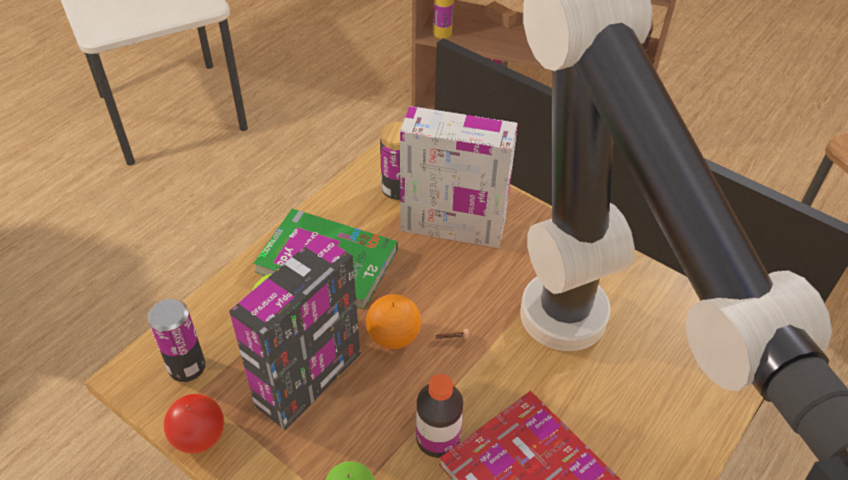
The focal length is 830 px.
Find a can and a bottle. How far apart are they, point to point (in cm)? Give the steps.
Can: at (177, 340), depth: about 109.9 cm
Bottle: at (438, 416), depth: about 103.3 cm
Offset in the image plane: about 35.6 cm
Depth offset = 109.9 - 103.3 = 6.6 cm
Total distance = sqrt(offset in the image plane^2 + depth offset^2) = sqrt(35.6^2 + 6.6^2) = 36.2 cm
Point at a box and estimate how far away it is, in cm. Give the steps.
Location: (299, 330)
Edges: (248, 379), (353, 273)
Size in the image = sqrt((353 - 248)^2 + (379 - 273)^2) = 149 px
Real size: about 19.5 cm
Distance from the camera = focal length * real size / size in the image = 830 * 19.5 / 149 = 108.6 cm
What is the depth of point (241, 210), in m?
2.54
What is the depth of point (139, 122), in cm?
280.0
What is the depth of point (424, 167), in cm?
125.5
